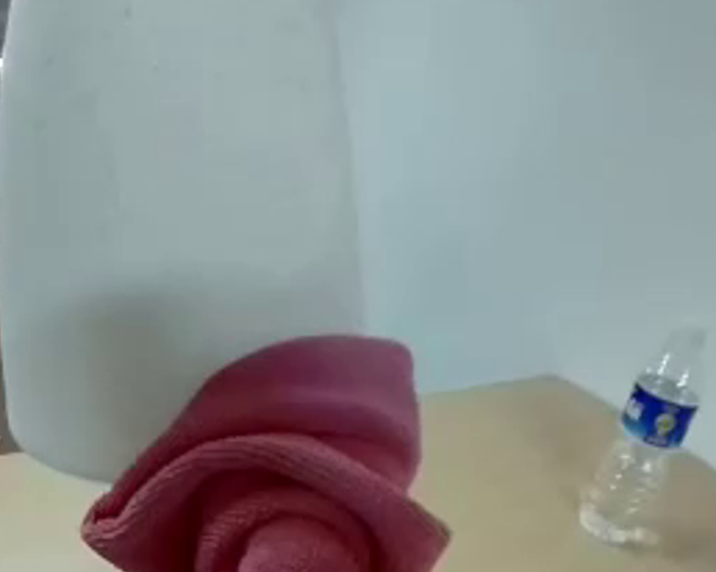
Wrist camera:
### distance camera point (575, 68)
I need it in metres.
0.779 metres

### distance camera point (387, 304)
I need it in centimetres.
142.0 centimetres

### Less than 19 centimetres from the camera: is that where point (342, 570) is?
Yes

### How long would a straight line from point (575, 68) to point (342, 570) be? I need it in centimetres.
95.0 centimetres

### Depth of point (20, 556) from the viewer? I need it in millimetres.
250 millimetres

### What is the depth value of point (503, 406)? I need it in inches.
25.8 inches

